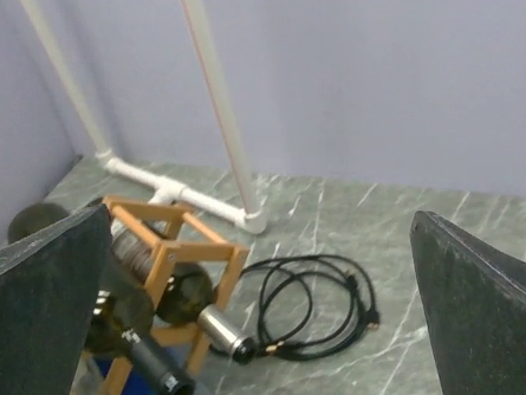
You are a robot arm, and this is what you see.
How far must I push the gripper forward so the fingertips line up with the bottle at (119, 338), in mm? 79mm.
Relative to my gripper, is the bottle at (119, 338) on the left or the right? Left.
